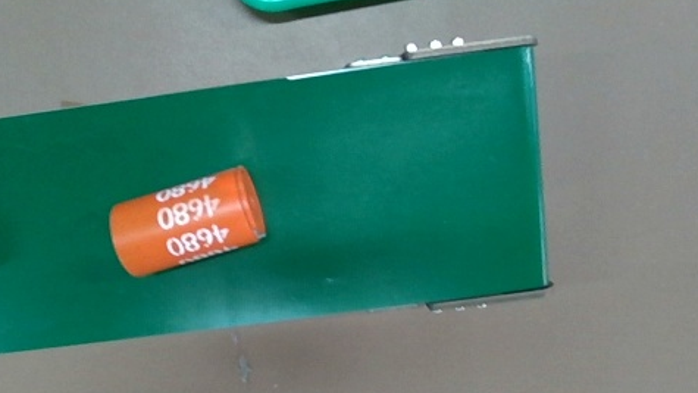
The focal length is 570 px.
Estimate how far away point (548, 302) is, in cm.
43.1
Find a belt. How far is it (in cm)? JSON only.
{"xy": [409, 190], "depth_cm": 34.6}
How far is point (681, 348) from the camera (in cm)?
43.5
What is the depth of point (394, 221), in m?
0.349
